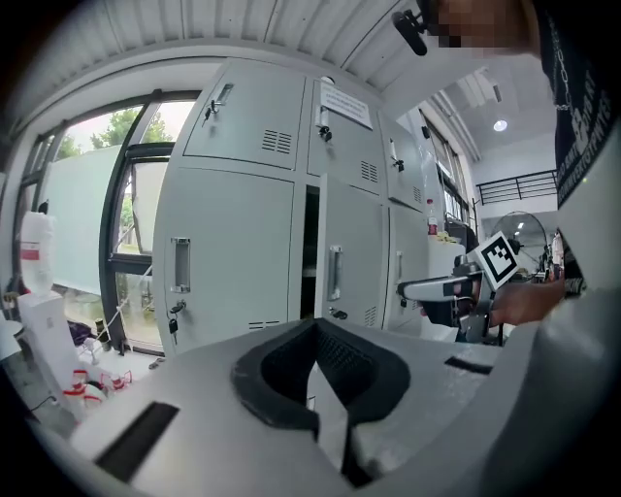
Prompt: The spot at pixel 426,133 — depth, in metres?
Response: About 1.528 metres.

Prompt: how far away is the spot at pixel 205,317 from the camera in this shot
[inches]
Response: About 9.8 inches.

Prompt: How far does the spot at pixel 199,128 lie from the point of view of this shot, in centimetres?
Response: About 23.7 centimetres.

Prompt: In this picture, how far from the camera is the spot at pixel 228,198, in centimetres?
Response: About 27.2 centimetres.

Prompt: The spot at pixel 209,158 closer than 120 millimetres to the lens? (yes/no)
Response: No.

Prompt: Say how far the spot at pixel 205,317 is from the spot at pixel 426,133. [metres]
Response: About 2.995 metres.

